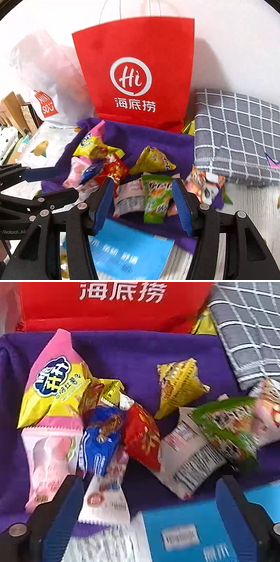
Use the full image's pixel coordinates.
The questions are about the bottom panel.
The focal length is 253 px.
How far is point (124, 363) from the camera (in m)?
0.305
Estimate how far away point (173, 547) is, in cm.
16.0
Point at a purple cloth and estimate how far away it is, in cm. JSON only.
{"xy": [125, 356], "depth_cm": 30.6}
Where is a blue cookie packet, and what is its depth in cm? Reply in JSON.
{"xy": [101, 438], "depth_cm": 20.1}
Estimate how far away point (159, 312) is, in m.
0.291
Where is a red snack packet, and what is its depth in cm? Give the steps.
Pixel: (144, 436)
Opposite edges: (140, 463), (141, 406)
Size in pixels = √((141 - 140)² + (463 - 406)²) = 57 px
Actual size ≈ 5.2 cm
Distance = focal length × actual size / size in pixels = 253 × 5.2 / 57 = 23.1 cm
